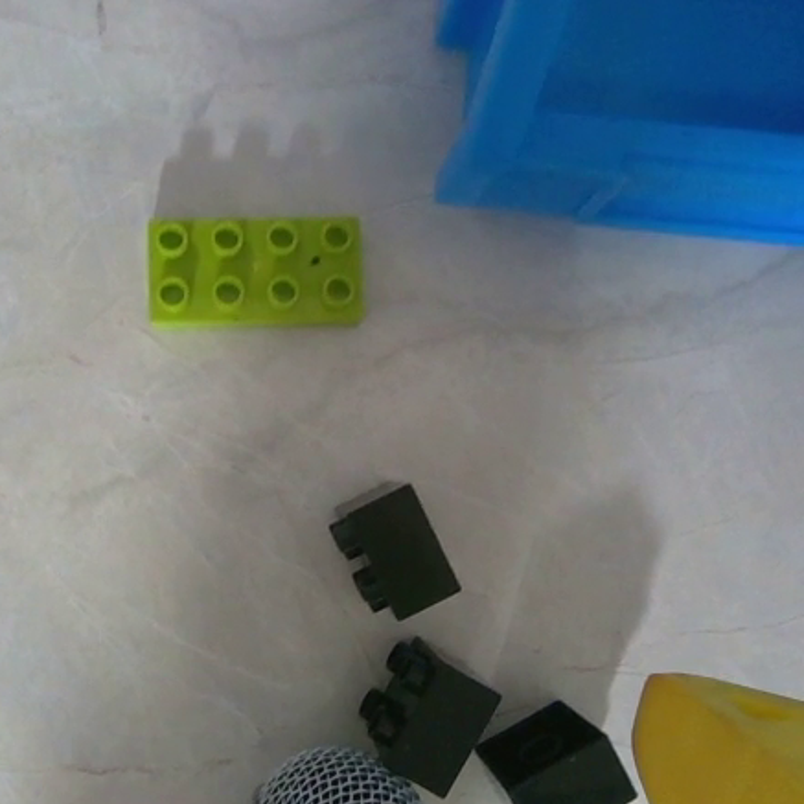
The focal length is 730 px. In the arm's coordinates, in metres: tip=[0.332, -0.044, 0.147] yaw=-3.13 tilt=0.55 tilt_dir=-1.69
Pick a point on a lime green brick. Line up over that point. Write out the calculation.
Lime green brick: at (256, 271)
Going straight down, the gripper lands at: (266, 599)
Gap right in the picture ≈ -0.004 m
Gap up in the picture ≈ 0.097 m
Picture right, in the arm's axes = (cos(yaw), sin(yaw)) = (cos(-3.13), sin(-3.13)) = (-1.000, -0.012)
Picture up, in the arm's axes = (-sin(yaw), cos(yaw)) = (0.012, -1.000)
Move = gap right * picture right + gap up * picture up = -0.004 * (-1.000, -0.012) + 0.097 * (0.012, -1.000) = (0.005, -0.097) m
Goal = tip + move = (0.332, -0.044) + (0.005, -0.097) = (0.337, -0.141) m
Length of the move = sqrt(0.005^2 + (-0.097)^2) = 0.097 m
Lined up before the move (within 0.02 m)? 0.097 >= 0.02, so no
